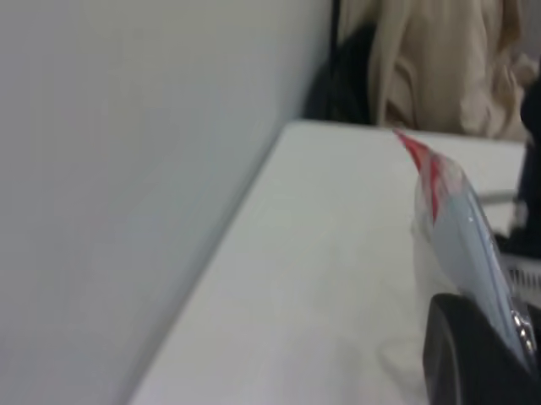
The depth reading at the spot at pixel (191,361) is 40 centimeters.
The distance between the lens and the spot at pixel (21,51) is 24 centimeters.
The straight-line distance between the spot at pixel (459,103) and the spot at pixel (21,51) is 69 centimeters.
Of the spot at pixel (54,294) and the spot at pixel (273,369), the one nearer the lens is the spot at pixel (54,294).
